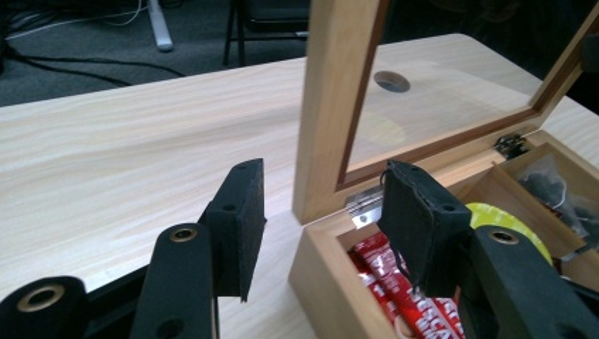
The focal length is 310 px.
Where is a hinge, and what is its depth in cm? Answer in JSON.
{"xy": [365, 202], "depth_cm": 17.6}
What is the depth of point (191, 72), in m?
1.398
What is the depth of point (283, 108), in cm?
34.0
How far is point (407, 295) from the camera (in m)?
0.164
